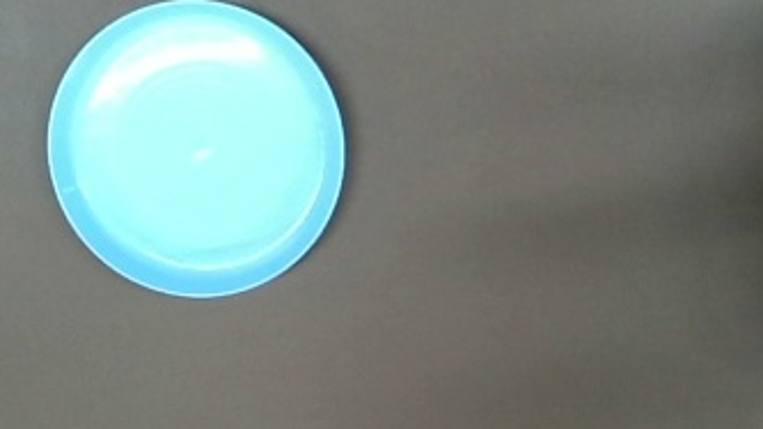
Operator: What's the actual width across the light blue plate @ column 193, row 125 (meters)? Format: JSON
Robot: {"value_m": 0.186}
